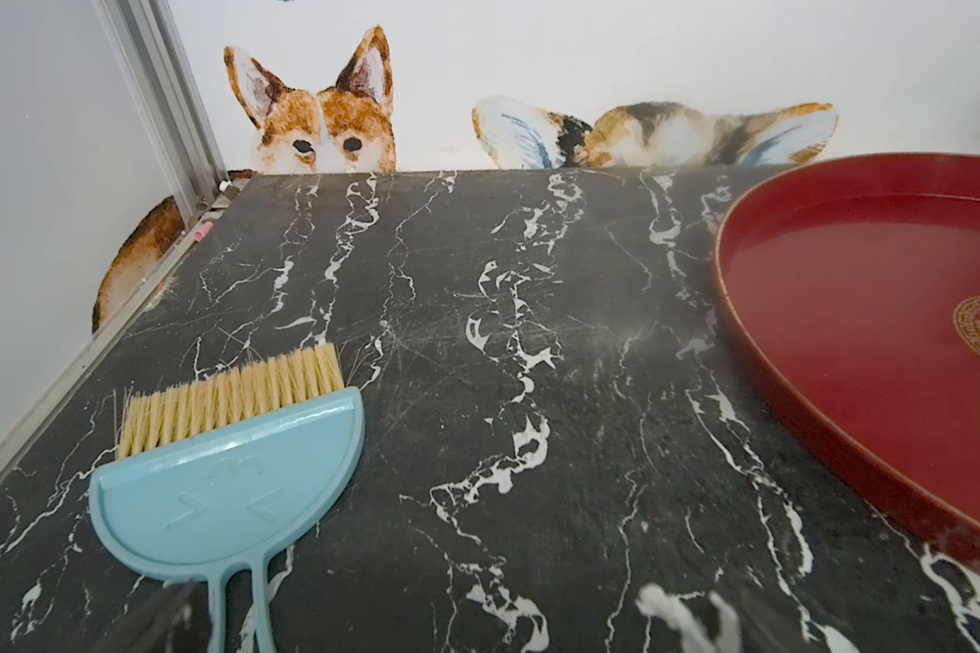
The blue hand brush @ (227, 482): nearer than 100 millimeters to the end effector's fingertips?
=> no
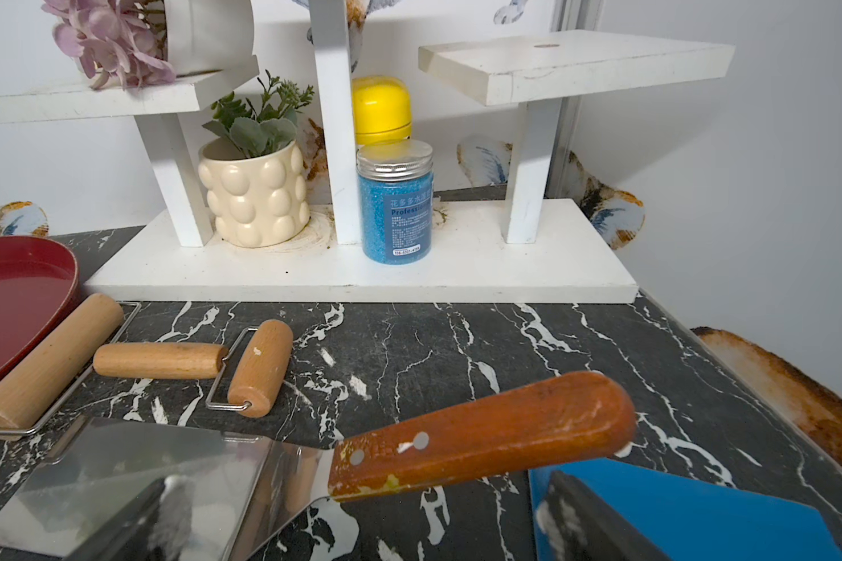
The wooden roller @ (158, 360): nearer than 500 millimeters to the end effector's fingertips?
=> yes
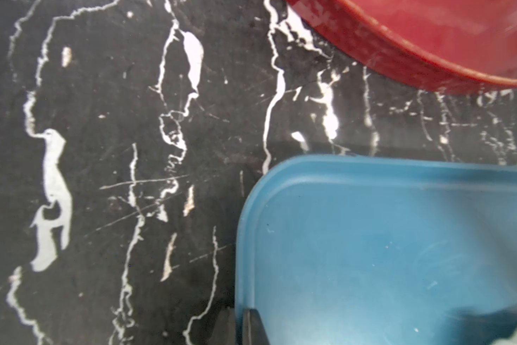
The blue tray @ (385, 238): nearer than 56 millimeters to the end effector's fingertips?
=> no
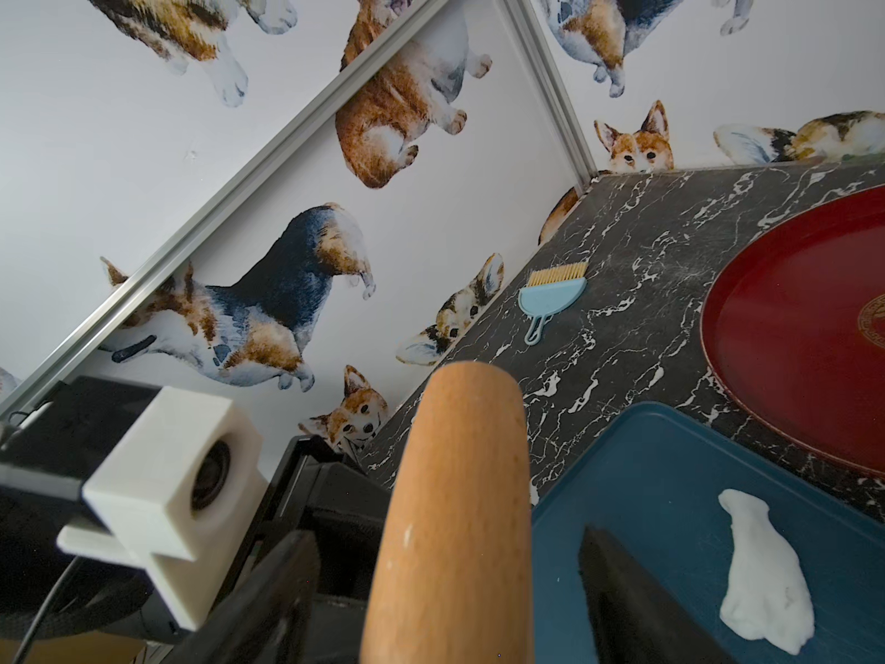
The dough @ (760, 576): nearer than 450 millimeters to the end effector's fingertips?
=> yes
